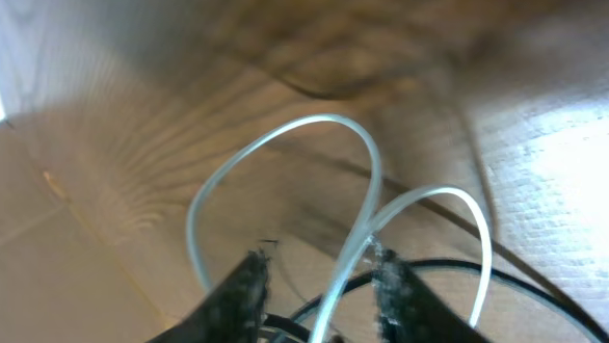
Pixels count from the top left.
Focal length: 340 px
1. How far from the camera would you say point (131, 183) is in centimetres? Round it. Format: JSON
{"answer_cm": 39}
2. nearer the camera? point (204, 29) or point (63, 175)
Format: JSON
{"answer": "point (204, 29)"}
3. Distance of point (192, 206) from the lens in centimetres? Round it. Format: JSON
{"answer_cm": 31}
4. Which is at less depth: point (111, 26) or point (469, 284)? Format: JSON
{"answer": "point (469, 284)"}
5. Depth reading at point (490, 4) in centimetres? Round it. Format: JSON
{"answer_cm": 9}
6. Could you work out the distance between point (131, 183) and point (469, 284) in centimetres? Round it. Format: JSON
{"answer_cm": 37}
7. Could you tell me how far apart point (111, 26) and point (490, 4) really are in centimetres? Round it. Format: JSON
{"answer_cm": 24}
